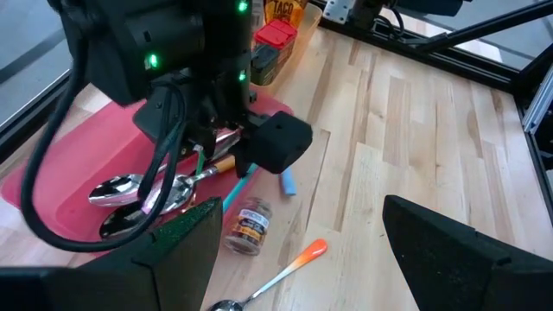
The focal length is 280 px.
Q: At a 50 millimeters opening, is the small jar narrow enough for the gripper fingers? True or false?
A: true
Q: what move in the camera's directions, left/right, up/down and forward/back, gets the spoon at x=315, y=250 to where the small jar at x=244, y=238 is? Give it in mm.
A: left: 79 millimeters, up: 26 millimeters, back: 43 millimeters
